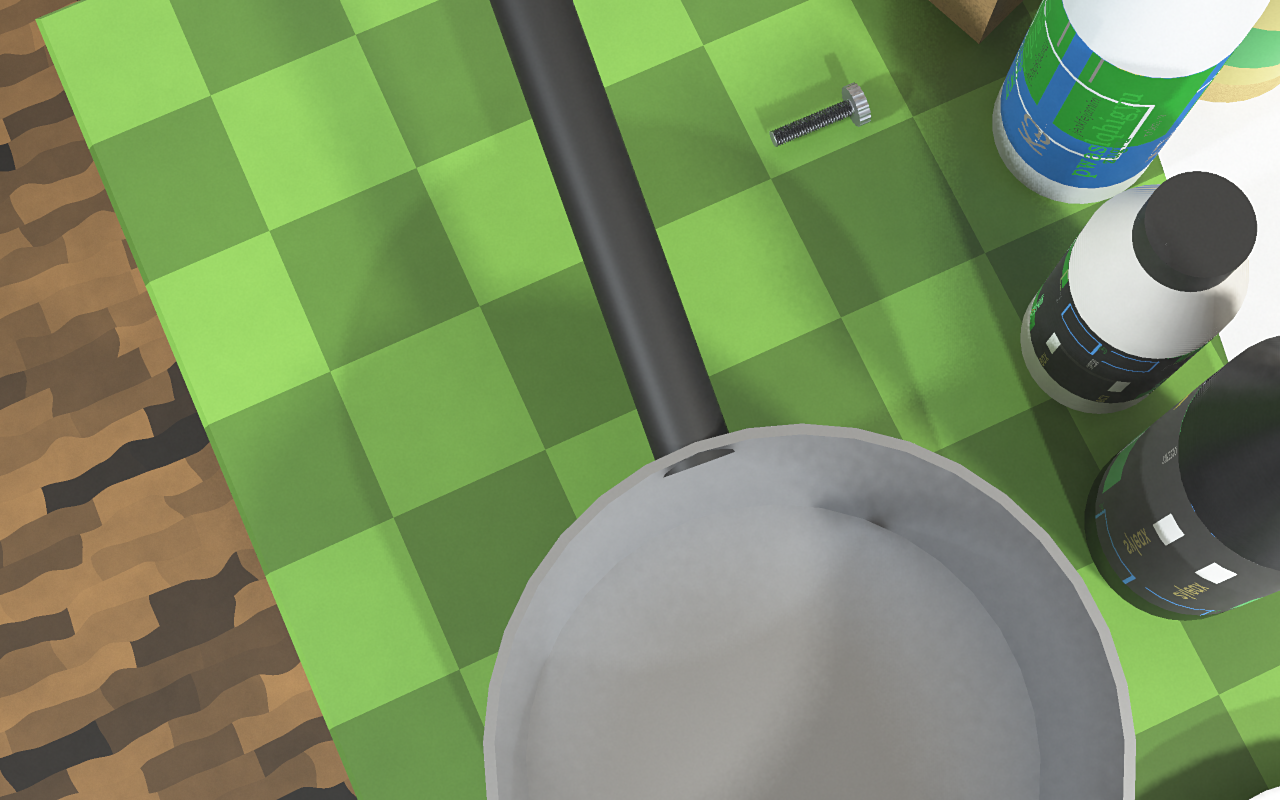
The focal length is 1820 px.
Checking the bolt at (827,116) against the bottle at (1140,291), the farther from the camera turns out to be the bolt.
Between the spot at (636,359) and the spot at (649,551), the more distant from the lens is the spot at (649,551).
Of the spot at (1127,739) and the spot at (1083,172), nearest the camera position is the spot at (1127,739).
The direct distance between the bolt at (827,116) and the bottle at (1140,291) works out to 5.7 in.
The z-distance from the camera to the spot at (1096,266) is 20.2 in.
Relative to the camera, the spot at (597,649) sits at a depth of 22.5 in.
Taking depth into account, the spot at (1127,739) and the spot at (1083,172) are 7.6 in apart.
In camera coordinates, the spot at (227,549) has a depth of 56.3 in.
